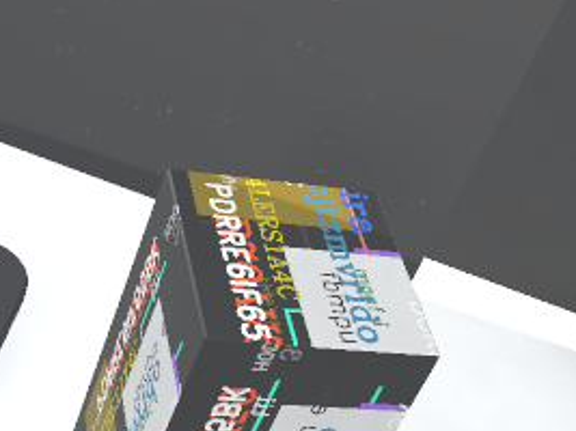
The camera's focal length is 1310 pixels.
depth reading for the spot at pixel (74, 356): 62 cm
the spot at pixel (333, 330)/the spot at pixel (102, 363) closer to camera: the spot at pixel (333, 330)
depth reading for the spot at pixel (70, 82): 47 cm
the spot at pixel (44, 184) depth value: 70 cm
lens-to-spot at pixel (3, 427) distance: 57 cm
